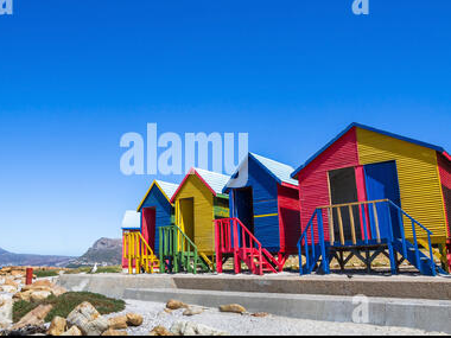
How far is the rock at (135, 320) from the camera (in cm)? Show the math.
Endpoints: (126, 319), (143, 319)
Real size: about 35.7 cm
Size in pixels = 143 - 126 = 17 px
Focal length: about 390 px
Depth = focal length * real size / size in pixels = 390 * 35.7 / 17 = 819.0 cm
